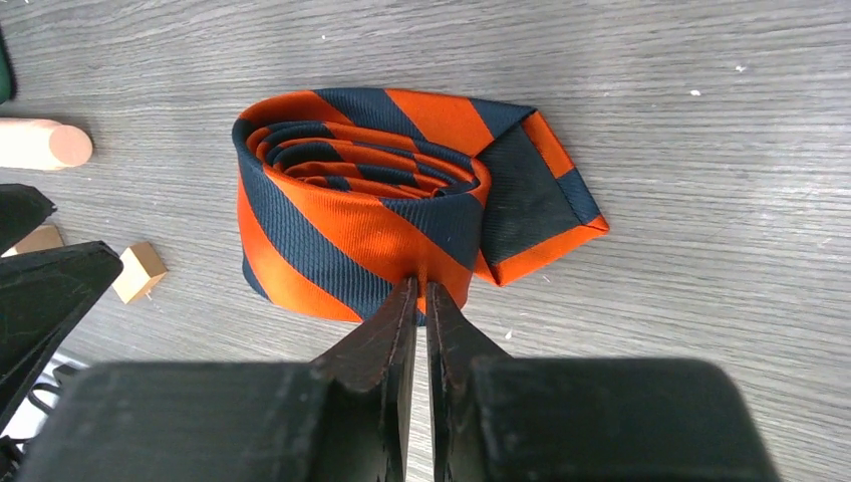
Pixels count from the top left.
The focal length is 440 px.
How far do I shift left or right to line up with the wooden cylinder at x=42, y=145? Left by 22.5 centimetres.
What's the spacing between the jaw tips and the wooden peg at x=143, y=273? 22.5 centimetres.
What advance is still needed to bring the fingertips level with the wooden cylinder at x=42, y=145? 12.3 centimetres.
